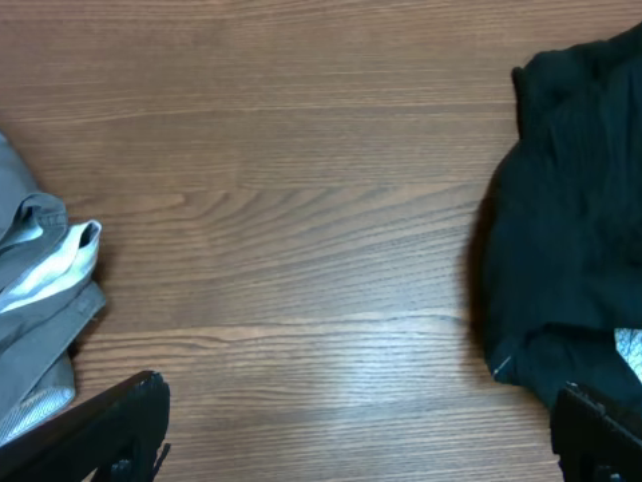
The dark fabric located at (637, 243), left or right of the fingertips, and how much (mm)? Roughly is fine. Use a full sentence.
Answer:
Centering the tool tip on the dark fabric located at (637, 243) calls for a sideways translation of 234 millimetres right.
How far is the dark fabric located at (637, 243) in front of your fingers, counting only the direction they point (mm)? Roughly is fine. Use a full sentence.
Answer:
The fingertips would come level with the dark fabric located at (637, 243) after a forward move of 261 millimetres.
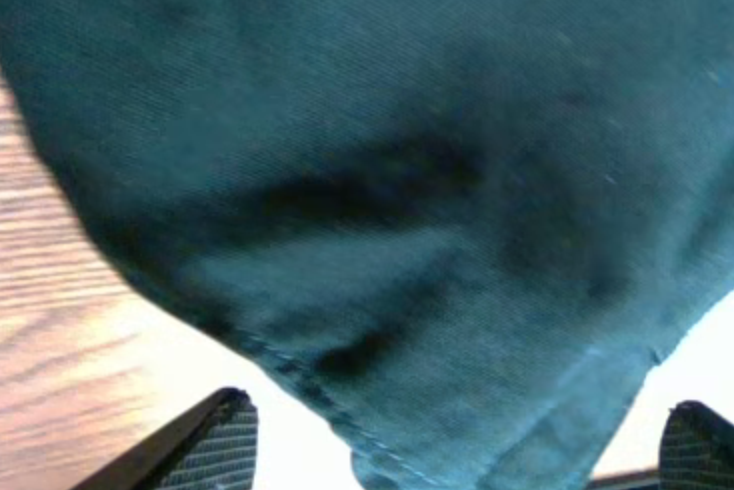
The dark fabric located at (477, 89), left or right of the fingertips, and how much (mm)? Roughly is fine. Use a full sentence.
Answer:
Centering the tool tip on the dark fabric located at (477, 89) calls for a sideways translation of 3 millimetres right.
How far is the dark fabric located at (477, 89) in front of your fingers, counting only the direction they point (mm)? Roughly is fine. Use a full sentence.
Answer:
The fingertips would come level with the dark fabric located at (477, 89) after a forward move of 45 millimetres.
